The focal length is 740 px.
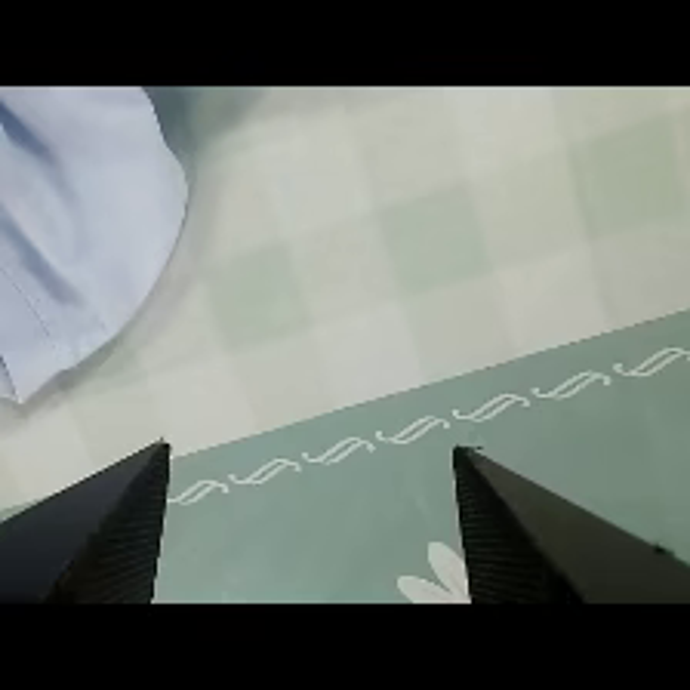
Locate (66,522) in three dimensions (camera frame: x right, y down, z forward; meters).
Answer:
(-0.031, 0.020, 0.090)

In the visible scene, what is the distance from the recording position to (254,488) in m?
0.34

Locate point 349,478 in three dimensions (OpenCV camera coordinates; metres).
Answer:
(0.013, 0.055, 0.331)

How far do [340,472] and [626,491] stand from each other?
4.91 inches

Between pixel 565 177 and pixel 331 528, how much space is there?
18.1cm

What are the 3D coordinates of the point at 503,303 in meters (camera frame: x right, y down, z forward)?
(0.075, -0.022, 0.305)

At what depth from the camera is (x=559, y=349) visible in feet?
1.01

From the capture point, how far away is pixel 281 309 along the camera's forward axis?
313 mm

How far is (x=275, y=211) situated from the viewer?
30.2 cm

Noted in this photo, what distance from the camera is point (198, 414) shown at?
329 mm

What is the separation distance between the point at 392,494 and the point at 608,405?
0.10m

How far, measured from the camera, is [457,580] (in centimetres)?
33.8

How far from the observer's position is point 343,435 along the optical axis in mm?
326

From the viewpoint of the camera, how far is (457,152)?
0.951 feet

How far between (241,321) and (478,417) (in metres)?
0.11

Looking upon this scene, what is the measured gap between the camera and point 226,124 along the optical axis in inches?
11.59

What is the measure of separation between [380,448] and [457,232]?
99mm

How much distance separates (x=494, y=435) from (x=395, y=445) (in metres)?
0.04
